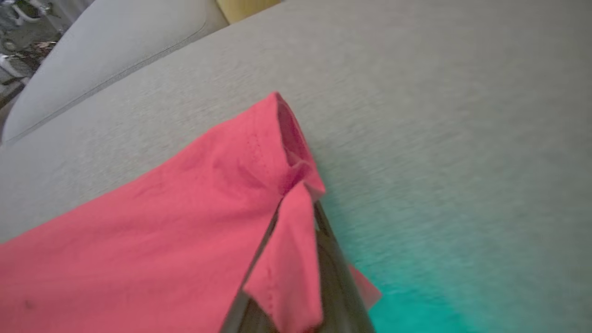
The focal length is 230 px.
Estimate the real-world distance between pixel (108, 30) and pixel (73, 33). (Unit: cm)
Around 24.2 cm.
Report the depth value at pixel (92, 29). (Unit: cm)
Around 51.9 cm.
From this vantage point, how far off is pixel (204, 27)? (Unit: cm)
Around 43.3 cm.
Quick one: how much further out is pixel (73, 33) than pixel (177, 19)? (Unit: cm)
Around 14.3 cm.
